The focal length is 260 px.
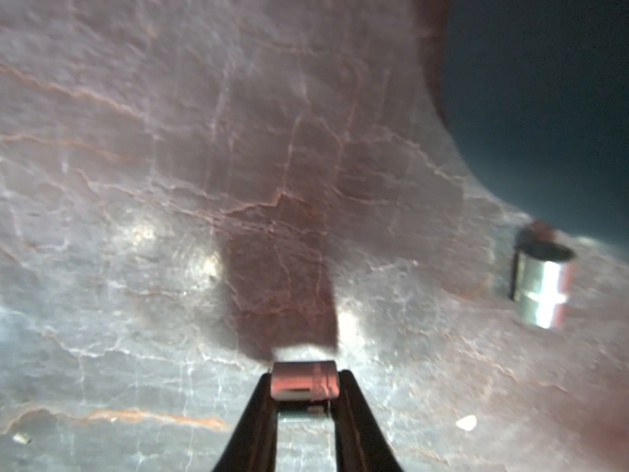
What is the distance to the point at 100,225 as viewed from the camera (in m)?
0.078

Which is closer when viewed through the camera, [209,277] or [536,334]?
[209,277]

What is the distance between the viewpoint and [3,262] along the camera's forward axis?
0.079m

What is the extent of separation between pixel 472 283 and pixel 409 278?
24 millimetres

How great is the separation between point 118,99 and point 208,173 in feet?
0.090

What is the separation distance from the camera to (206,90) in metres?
0.069

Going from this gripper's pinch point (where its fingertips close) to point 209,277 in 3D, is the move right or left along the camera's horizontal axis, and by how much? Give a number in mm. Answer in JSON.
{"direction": "left", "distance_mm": 32}

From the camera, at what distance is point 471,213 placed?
0.090 metres

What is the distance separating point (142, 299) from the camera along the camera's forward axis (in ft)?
0.290

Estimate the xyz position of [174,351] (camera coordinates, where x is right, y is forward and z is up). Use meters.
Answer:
(-0.052, 0.097, -0.040)

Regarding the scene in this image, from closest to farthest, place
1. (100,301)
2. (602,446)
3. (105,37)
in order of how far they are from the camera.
(105,37)
(100,301)
(602,446)

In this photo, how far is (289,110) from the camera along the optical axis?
2.88 inches

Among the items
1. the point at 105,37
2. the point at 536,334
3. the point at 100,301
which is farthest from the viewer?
the point at 536,334

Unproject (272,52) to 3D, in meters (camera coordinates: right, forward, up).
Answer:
(-0.011, 0.068, 0.044)

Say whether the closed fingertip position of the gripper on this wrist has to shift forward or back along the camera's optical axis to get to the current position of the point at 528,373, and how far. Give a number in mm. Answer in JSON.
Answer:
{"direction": "forward", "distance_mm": 24}

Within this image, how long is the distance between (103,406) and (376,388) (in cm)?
11.0

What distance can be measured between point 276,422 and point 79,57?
110 mm

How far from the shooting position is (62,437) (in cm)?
10.6

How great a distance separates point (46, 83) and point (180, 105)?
0.033 m

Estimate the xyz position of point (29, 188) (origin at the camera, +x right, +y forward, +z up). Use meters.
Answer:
(-0.082, 0.073, 0.013)

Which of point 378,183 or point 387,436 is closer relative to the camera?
point 378,183

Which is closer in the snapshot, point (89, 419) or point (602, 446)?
point (89, 419)

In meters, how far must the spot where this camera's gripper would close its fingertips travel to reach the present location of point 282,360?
0.013

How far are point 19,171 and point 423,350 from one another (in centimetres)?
14.5

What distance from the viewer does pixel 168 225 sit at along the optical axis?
3.17 inches

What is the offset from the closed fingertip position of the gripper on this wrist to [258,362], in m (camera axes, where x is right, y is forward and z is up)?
(-0.019, 0.007, 0.004)

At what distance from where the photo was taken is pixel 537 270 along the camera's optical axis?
8.9 centimetres
